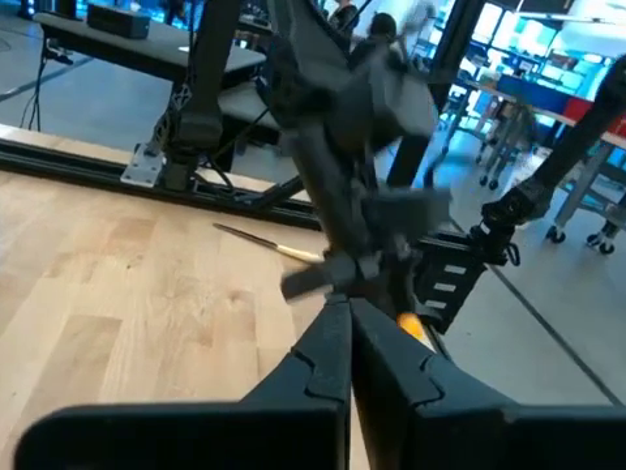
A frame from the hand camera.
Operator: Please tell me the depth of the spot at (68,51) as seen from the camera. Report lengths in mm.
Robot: around 1074 millimetres
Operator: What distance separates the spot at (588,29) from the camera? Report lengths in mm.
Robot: around 4291 millimetres
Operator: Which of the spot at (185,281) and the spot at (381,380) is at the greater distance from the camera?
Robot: the spot at (185,281)
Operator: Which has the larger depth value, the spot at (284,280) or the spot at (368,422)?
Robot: the spot at (284,280)
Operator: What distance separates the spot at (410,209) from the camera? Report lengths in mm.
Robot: around 339 millimetres
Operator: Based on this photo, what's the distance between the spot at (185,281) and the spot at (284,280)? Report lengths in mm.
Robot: around 231 millimetres
